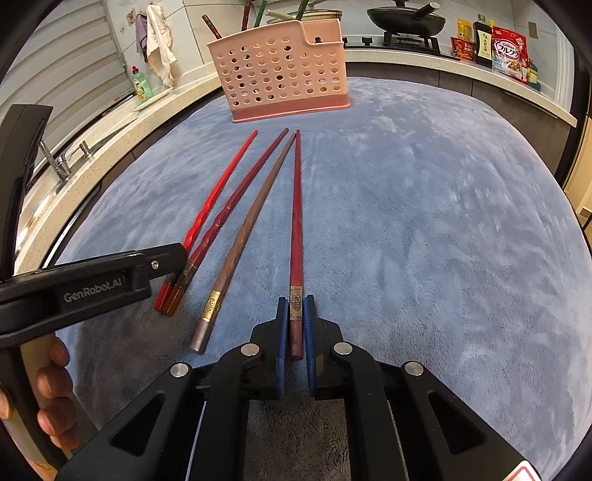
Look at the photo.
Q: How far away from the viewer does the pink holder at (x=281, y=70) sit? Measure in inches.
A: 9.5 inches.
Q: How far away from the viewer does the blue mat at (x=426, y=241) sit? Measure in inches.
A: 5.2 inches.
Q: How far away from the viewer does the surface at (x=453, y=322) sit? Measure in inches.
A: 3.9 inches.
